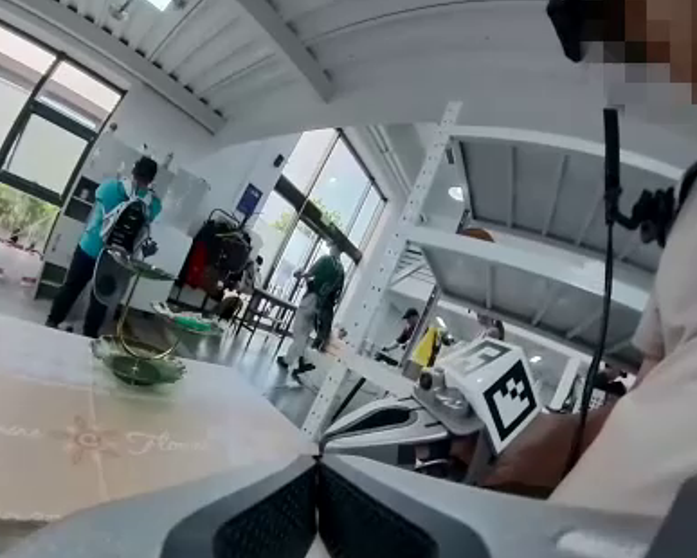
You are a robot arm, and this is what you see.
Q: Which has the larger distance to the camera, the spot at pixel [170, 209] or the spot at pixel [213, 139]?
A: The spot at pixel [213, 139].
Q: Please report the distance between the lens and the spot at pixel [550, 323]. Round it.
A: 1.0 m.
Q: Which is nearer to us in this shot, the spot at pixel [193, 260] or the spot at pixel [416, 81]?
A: The spot at pixel [416, 81].
